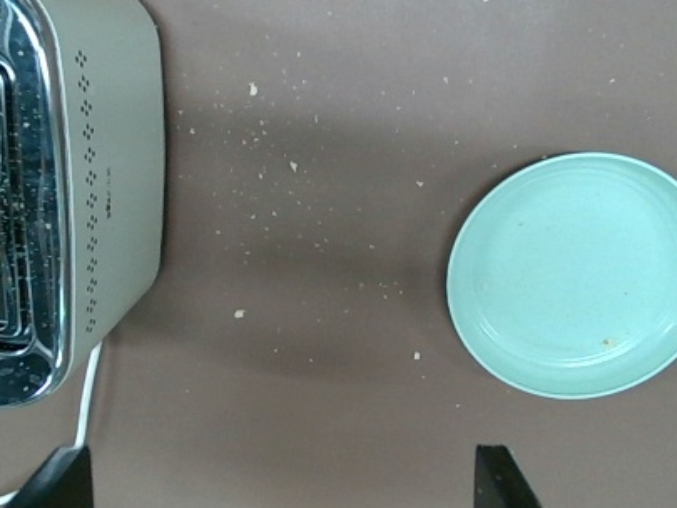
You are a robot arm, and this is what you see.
Find the left/right offset of the toaster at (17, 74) relative to the tips of the gripper. In mm, please. A rough figure will do. -> left 141
Hey, is the mint-green plate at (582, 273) within 600 mm of your fingertips right now? Yes or no? -> yes
how far forward must the claw go to be level with the toaster
In mm, please. A rough figure will do. -> 162
